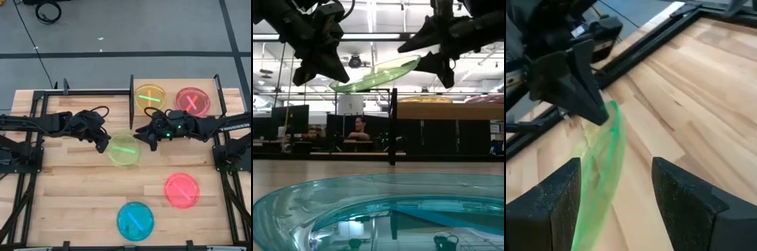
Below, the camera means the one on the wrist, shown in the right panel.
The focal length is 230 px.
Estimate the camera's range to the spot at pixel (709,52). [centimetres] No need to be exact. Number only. 48
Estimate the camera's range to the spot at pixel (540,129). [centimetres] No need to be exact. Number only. 57
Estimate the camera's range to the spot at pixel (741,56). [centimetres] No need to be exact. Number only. 43
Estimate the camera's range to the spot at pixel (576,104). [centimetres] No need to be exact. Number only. 21
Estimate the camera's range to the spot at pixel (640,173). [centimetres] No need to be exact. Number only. 36
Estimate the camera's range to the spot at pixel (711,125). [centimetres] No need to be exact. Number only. 36
